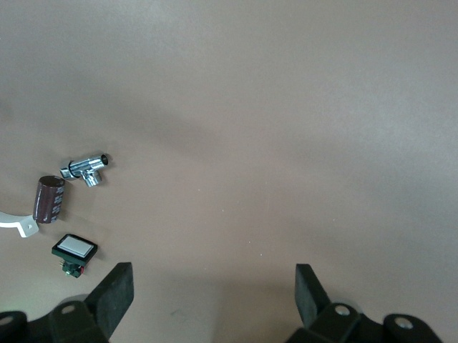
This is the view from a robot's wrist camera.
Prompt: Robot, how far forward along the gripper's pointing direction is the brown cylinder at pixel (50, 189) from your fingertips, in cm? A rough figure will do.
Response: Looks like 20 cm.

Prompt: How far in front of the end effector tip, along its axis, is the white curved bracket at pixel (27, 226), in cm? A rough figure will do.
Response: 23 cm in the pointing direction.

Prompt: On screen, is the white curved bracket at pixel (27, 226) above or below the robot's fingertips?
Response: In the image, the white curved bracket at pixel (27, 226) is above the robot's fingertips.

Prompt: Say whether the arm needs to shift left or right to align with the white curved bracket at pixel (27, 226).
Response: Left, I think.

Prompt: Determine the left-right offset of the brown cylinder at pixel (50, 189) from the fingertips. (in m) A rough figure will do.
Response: Maybe 0.23 m left.

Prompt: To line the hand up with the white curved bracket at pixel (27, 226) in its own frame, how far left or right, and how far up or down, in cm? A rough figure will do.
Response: Move 28 cm left and 3 cm down.

